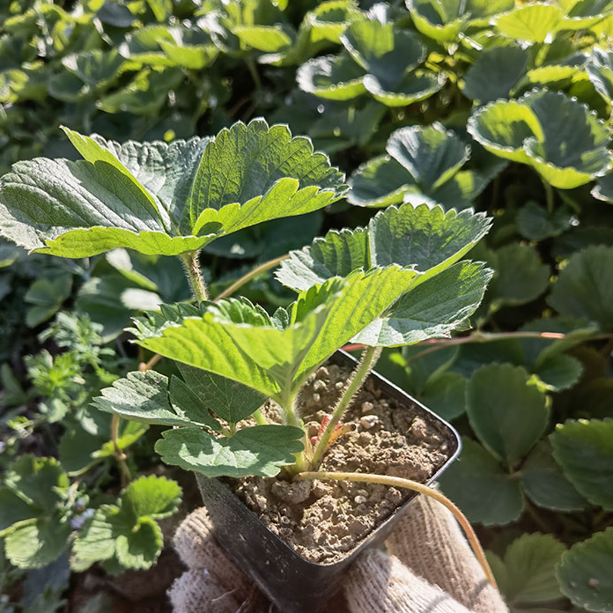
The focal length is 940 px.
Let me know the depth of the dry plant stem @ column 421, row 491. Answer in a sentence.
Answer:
Along the camera's viewing axis, the dry plant stem @ column 421, row 491 is 11.1 in out.
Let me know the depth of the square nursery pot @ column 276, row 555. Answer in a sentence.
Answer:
Along the camera's viewing axis, the square nursery pot @ column 276, row 555 is 11.3 in out.
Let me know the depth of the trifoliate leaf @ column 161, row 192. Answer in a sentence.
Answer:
Along the camera's viewing axis, the trifoliate leaf @ column 161, row 192 is 11.1 in out.
